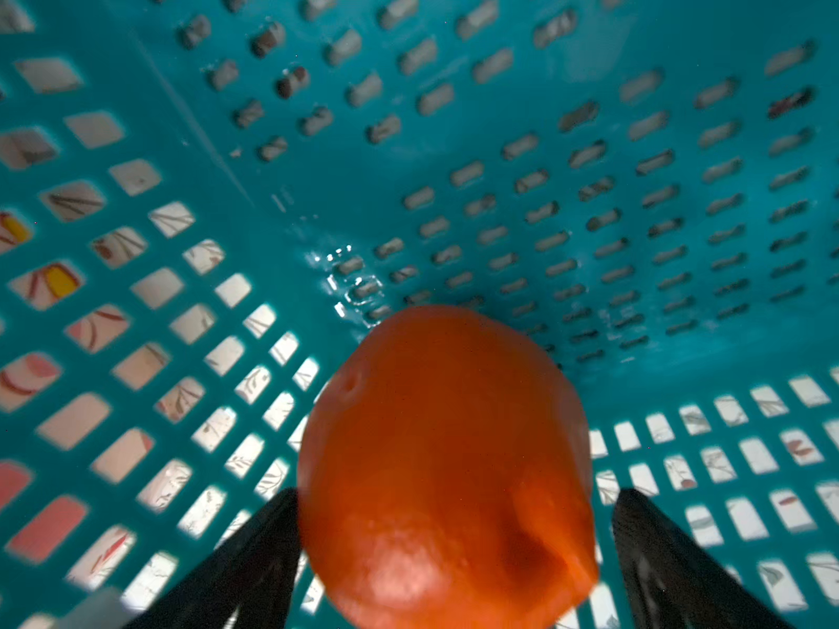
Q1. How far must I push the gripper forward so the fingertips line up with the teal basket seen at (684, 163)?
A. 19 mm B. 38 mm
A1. B. 38 mm

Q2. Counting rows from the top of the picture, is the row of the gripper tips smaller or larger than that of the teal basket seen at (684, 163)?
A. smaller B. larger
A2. B. larger

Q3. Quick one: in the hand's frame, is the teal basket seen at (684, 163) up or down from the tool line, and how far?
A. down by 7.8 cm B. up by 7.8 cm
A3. B. up by 7.8 cm

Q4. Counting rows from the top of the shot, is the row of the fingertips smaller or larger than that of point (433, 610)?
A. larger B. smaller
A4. B. smaller

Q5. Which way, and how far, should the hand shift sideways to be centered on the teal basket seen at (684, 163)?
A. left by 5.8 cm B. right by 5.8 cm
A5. B. right by 5.8 cm

